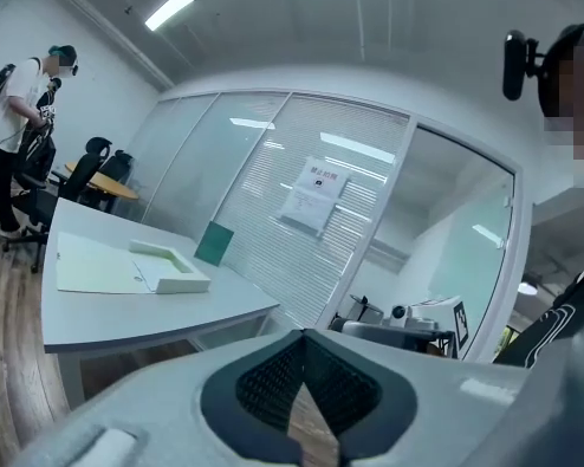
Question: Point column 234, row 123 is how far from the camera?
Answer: The distance from the camera to point column 234, row 123 is 169.0 cm.

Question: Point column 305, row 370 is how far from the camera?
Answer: The distance from the camera to point column 305, row 370 is 9.2 cm.

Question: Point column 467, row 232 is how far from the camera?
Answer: The distance from the camera to point column 467, row 232 is 110.9 cm.

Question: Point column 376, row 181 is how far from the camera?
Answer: The distance from the camera to point column 376, row 181 is 107.0 cm.

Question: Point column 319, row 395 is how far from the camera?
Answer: The distance from the camera to point column 319, row 395 is 7.6 cm.

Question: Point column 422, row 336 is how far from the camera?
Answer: The distance from the camera to point column 422, row 336 is 10.7 cm.

